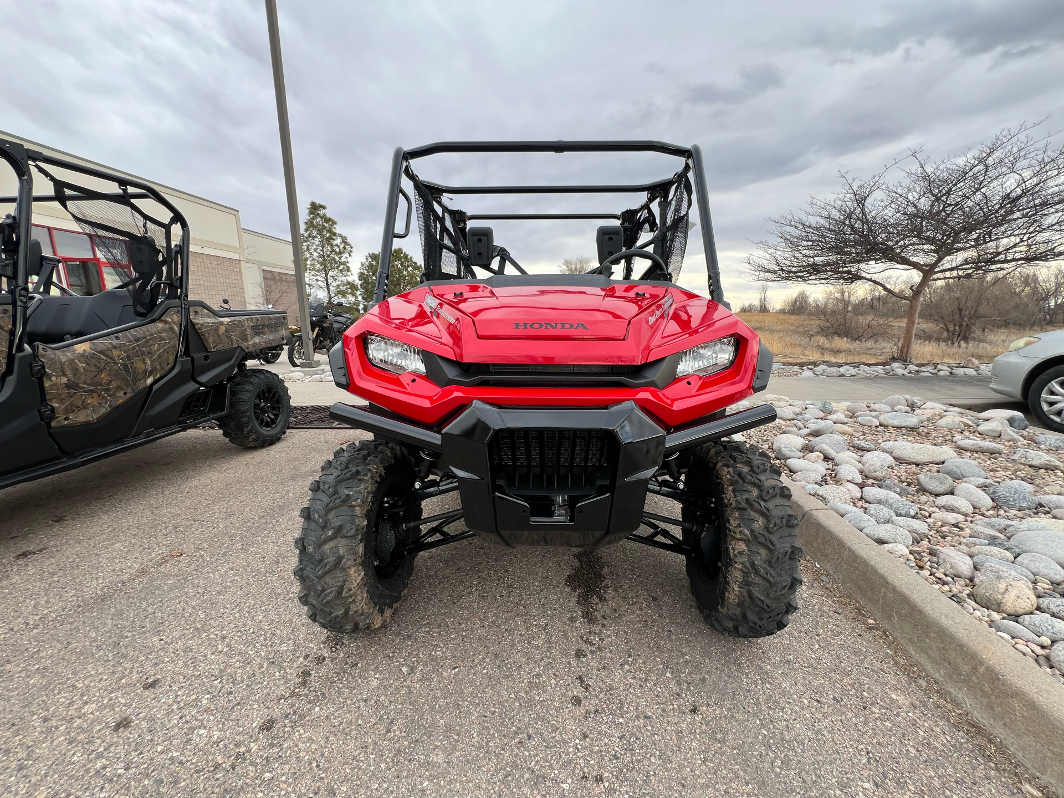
Q: The red honda pioneer utv @ (550, 405): how wide?
A: about 4.3 feet
Q: What's the depth to the black front bumper @ (550, 465)?
A: about 5.2 feet
Q: Okay, and how long is the black front bumper @ (550, 465)?
A: about 4.2 feet
Q: How far does the red hood @ (550, 323) extend at its longest?
A: about 3.9 feet
Q: What is the distance between the camera and the red honda pioneer utv @ (550, 405)?
A: about 4.9 feet
Q: Need depth of the red hood @ (550, 323) from the camera.
A: about 5.0 feet
